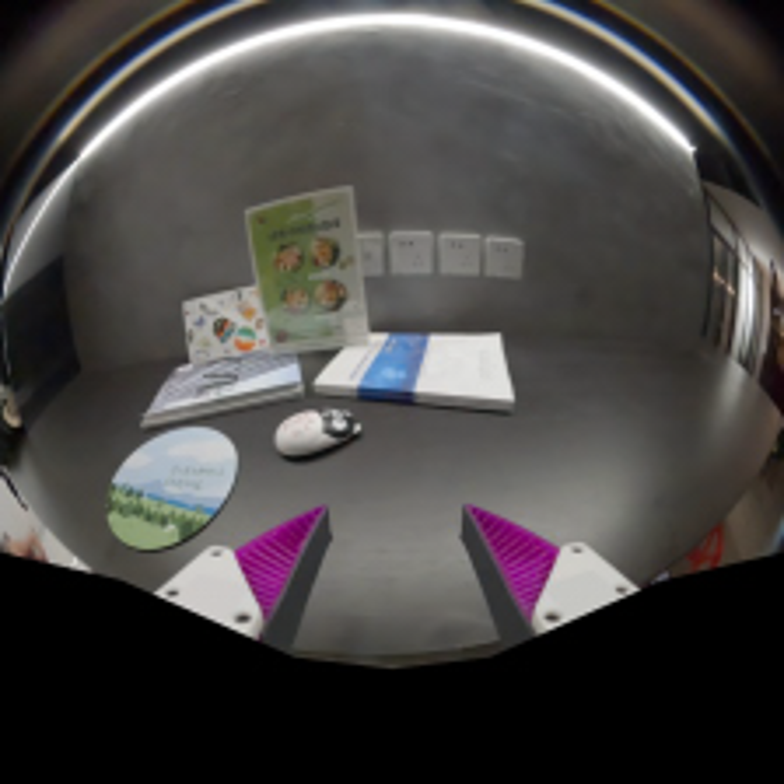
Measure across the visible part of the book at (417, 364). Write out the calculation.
True size ≈ 30.0 cm
Opposite edges: (332, 358), (506, 372)
Size in pixels = √((506 − 332)² + (372 − 358)²) = 175 px
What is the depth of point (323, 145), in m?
0.462
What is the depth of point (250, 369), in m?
0.543
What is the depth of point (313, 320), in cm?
58.0
